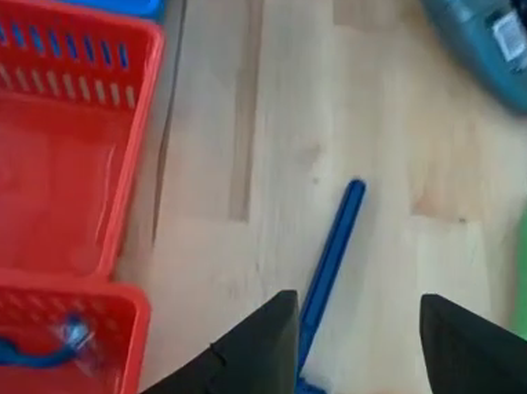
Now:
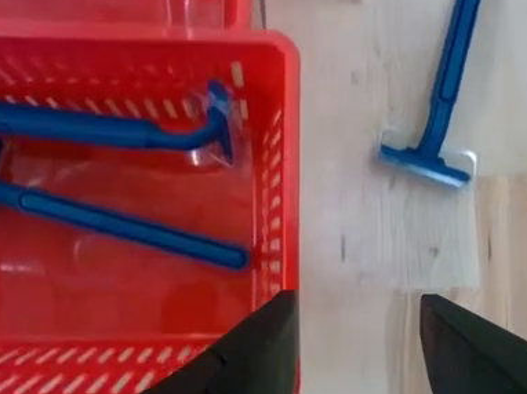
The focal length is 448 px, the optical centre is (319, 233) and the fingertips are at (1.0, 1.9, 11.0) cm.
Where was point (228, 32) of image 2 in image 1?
[83, 282]
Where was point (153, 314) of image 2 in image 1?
out of view
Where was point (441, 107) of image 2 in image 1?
[305, 331]
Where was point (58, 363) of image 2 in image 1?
out of view
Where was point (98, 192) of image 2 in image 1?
out of view
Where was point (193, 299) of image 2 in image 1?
out of view
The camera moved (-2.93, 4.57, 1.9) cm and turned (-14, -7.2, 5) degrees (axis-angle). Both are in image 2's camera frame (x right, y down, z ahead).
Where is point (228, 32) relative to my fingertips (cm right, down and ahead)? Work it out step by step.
Match in image 1: (83, 282)
Lens distortion: small
Corrected for the turn = (83, 282) rotated by (14, 7.2, -5) degrees = (151, 189)
Parallax in y = 189 - 32 = 157 px
Pixels from centre = 189 - 233 = -44 px
Depth = (focal length * move down - pixels from centre * move ahead) / parallax = (448 * 4.57 - (-44) * 1.9) / 157 = (2047.36 - (-83.6)) / 157 = 2130.96 / 157 = 13.6 cm
Right of the camera = (x - centre x) * depth / focal length = (228 - 319) * 13.6 / 448 = -2.8 cm
Down from the camera = (y - centre y) * depth / focal length = (32 - 233) * 13.6 / 448 = -6.1 cm
Offset = (right, down, depth) - fingertips = (-2.8, -6.1, 13.6) - (1.0, 1.9, 11.0) = (-3.8, -8.0, 2.6) cm
Between the fingers? no
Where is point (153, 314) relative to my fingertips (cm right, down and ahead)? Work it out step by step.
Match in image 1: out of view, so can't triangulate
Depth ~ 17.7 cm
Right of the camera = (x - centre x) * depth / focal length = (153 - 319) * 17.7 / 448 = -6.6 cm
Down from the camera = (y - centre y) * depth / focal length = (314 - 233) * 17.7 / 448 = 3.2 cm
Offset = (right, down, depth) - fingertips = (-6.6, 3.2, 17.7) - (1.0, 1.9, 11.0) = (-7.6, 1.3, 6.7) cm
Between the fingers? no
